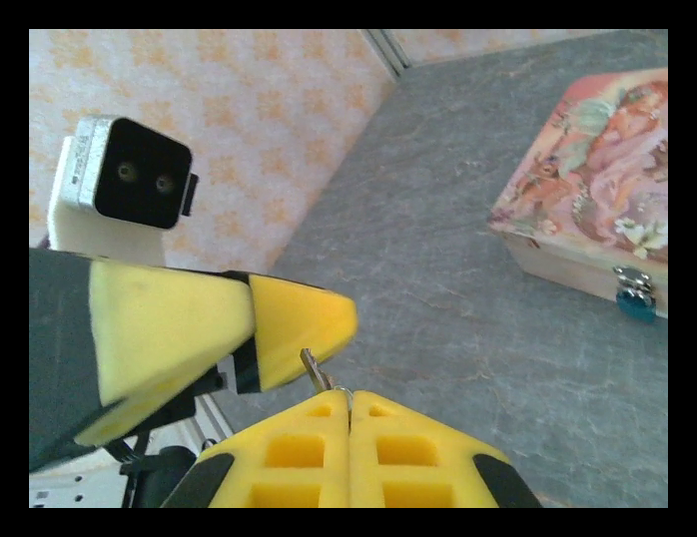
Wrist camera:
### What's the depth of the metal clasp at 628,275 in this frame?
26.8 centimetres

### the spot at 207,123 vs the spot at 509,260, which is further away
the spot at 207,123

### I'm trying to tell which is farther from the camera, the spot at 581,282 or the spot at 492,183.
the spot at 492,183

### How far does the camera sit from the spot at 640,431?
28.0 centimetres

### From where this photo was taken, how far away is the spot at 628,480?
27.1 centimetres

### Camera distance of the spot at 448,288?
44.6 centimetres

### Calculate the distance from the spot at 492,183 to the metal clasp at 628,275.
24.3 centimetres

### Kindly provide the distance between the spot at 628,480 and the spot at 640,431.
3.5 centimetres

